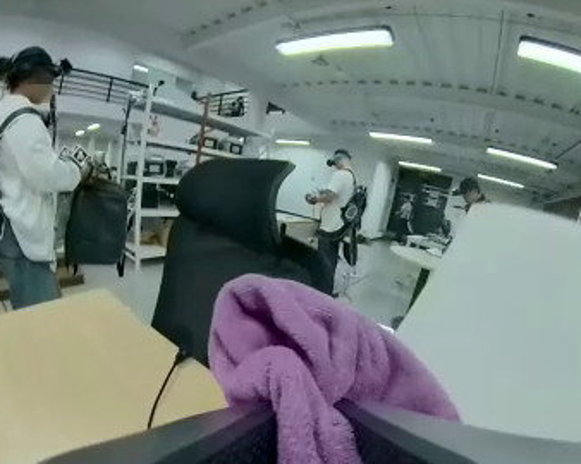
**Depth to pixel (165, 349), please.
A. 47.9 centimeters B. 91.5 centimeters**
A

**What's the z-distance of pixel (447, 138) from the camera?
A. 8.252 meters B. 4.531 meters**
B

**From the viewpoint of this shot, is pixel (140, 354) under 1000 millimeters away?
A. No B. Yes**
B

